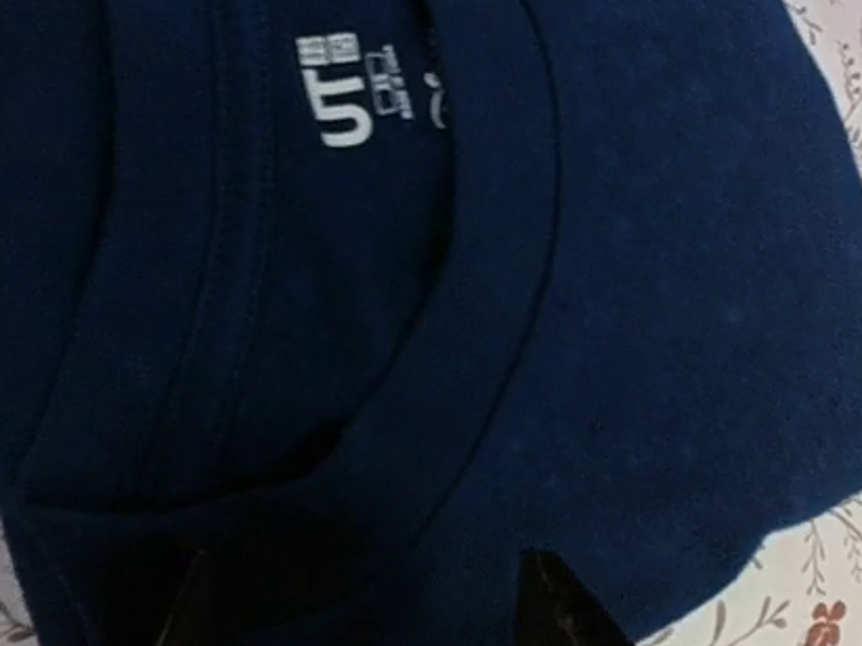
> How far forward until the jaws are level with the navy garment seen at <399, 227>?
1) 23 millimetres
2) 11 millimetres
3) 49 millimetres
3
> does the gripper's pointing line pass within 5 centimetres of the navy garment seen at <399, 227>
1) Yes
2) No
1
